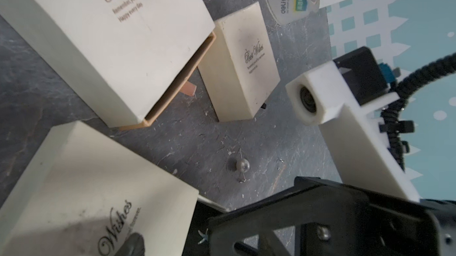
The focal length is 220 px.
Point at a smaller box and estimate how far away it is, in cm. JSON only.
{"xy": [246, 62], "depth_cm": 18.6}
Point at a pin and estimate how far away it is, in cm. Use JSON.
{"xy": [240, 165], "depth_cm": 21.9}
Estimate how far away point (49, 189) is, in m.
0.08
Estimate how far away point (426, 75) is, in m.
0.13
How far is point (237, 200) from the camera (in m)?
0.22
